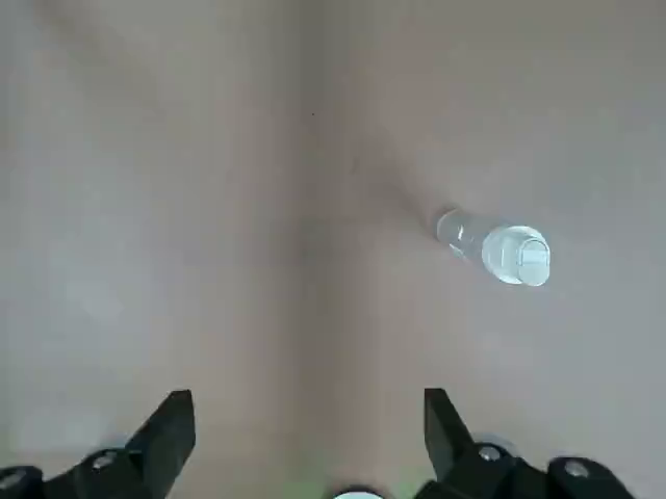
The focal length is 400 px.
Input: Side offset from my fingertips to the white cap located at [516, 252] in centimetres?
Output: right: 18.2 cm
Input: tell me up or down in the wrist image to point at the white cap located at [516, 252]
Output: up
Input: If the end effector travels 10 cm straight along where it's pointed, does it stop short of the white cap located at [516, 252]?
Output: yes
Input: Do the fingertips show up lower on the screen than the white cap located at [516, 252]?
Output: yes
